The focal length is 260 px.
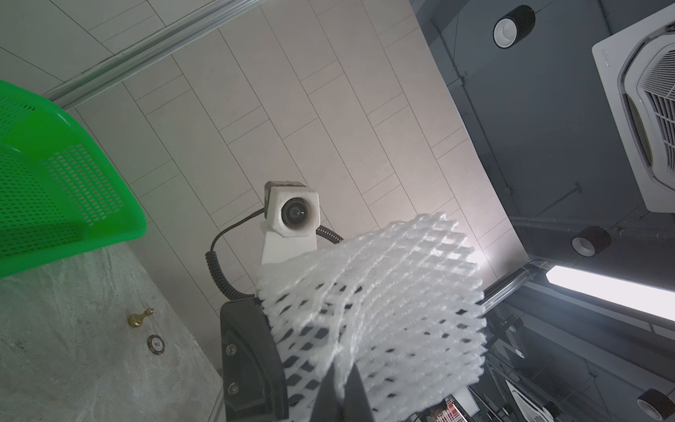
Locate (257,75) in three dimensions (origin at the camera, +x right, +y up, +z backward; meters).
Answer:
(-0.198, 0.312, -0.667)

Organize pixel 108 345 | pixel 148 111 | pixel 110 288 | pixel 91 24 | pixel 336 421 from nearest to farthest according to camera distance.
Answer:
pixel 336 421
pixel 108 345
pixel 110 288
pixel 91 24
pixel 148 111

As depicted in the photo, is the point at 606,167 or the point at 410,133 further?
the point at 606,167

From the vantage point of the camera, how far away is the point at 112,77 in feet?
1.991

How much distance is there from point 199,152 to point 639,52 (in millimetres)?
1688

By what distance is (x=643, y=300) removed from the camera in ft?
1.676

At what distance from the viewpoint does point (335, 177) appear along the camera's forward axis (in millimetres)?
711

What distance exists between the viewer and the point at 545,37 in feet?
5.733

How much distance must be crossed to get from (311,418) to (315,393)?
8.2cm

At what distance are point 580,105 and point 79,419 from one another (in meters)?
2.578

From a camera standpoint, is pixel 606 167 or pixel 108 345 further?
pixel 606 167

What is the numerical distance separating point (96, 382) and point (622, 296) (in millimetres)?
957

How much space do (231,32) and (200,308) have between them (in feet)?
2.117

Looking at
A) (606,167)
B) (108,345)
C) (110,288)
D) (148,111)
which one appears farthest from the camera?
(606,167)

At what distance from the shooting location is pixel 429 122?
733 millimetres

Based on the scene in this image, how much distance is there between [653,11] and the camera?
1.301m

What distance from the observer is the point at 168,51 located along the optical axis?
626 millimetres

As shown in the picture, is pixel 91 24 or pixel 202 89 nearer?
pixel 91 24

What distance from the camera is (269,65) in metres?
0.669

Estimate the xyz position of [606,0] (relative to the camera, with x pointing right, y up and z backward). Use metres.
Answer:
(1.436, 1.046, -1.425)

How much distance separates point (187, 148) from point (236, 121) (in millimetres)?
131

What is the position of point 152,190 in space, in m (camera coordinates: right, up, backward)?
(-0.449, 0.046, -0.650)

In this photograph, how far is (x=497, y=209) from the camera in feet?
2.550
